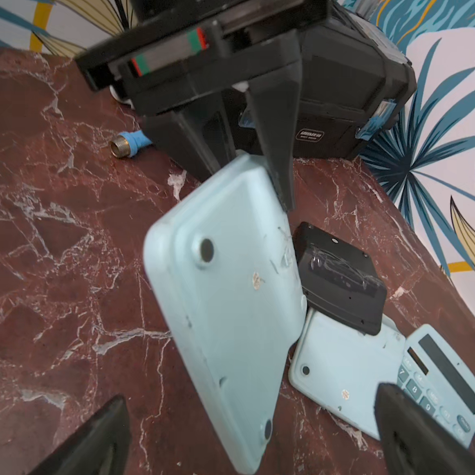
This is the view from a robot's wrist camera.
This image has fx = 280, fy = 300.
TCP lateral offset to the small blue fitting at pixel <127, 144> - 15.4 centimetres left
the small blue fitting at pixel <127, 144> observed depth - 33.1 centimetres
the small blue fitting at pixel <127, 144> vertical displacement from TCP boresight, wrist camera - 3.7 centimetres up
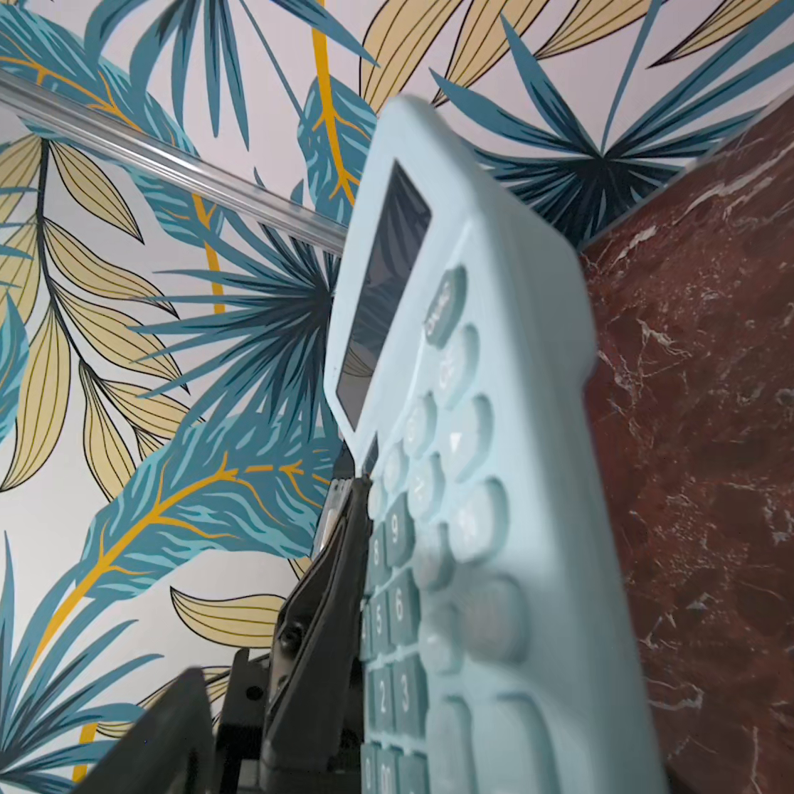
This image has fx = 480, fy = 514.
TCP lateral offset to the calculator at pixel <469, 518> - 1.4 centimetres right
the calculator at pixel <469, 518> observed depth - 7.0 centimetres
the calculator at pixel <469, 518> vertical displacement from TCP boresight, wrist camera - 4.5 centimetres up
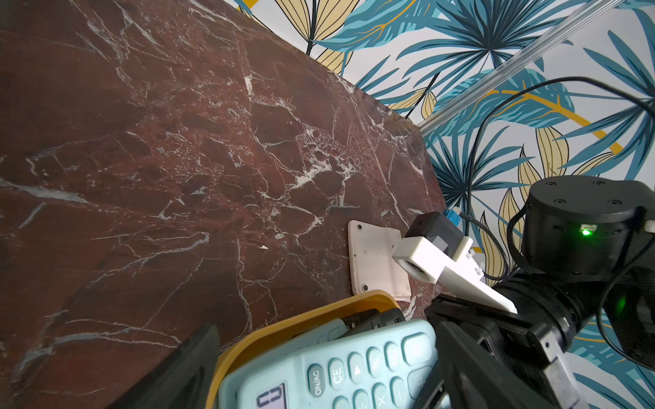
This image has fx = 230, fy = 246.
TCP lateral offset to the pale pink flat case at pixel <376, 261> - 8.1 centimetres right
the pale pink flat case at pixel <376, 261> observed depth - 37.9 centimetres
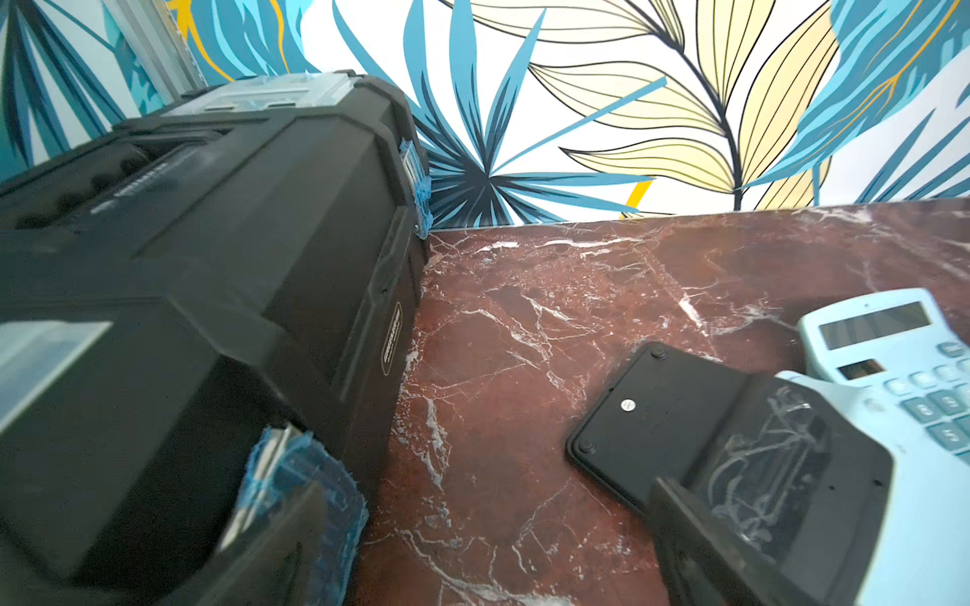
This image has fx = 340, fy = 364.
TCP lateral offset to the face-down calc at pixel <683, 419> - 13.0 centimetres right
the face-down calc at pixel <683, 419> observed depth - 22.2 centimetres
